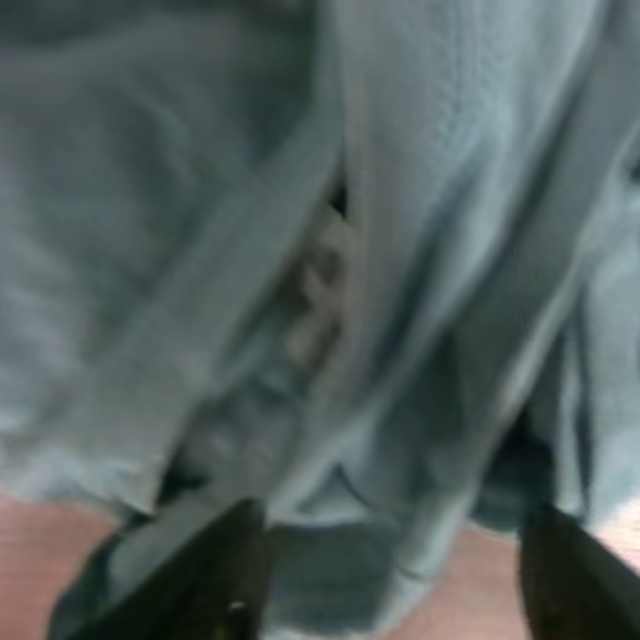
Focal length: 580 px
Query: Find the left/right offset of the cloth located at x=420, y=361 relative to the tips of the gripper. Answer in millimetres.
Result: right by 5mm
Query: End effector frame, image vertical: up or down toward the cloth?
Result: up
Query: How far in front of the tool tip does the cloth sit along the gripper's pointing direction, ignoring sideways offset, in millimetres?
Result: 12mm
